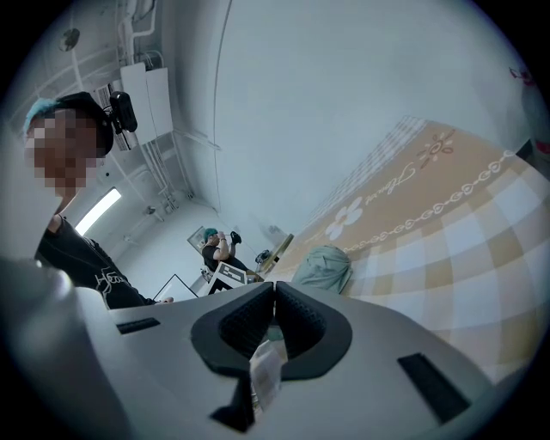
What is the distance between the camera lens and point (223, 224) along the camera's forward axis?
2801mm

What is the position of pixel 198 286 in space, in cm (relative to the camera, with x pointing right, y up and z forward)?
(-146.2, -129.7, 210.8)

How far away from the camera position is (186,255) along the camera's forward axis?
7.446ft

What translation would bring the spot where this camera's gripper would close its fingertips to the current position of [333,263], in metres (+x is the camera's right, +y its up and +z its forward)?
(0.106, -0.021, 0.093)

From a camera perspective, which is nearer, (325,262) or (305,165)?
(325,262)

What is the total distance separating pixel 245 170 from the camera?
4.521ft

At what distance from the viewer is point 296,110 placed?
694 millimetres

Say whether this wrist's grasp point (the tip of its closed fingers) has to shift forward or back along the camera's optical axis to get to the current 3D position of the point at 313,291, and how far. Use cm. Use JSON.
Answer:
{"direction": "back", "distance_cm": 2.3}

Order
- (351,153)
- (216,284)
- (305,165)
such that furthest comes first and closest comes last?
(305,165)
(351,153)
(216,284)

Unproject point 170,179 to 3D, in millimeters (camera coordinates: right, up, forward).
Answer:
(-2012, 769, 2061)

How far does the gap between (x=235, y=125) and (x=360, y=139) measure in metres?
1.045

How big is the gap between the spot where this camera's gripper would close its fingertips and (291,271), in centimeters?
44.5

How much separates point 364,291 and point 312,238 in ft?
1.427

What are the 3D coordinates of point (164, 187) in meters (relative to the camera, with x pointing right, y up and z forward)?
(-2.083, 0.590, 1.992)

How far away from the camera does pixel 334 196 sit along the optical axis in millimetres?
742

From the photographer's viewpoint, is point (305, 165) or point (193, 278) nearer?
point (305, 165)

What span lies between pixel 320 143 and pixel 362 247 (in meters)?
0.780

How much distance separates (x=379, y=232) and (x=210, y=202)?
299.1 centimetres

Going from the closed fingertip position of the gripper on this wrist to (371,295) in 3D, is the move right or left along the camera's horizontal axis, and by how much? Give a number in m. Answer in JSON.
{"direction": "right", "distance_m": 0.136}

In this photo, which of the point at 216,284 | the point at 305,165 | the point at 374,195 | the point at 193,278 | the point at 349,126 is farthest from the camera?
the point at 193,278

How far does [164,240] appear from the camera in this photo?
7.271 feet

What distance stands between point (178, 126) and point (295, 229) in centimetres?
238.9

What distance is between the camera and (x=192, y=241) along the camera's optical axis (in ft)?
7.934

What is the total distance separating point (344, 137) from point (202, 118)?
5.015 feet

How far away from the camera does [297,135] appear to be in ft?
2.664

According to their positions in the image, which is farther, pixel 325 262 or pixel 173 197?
pixel 173 197

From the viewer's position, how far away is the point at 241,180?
1.547m
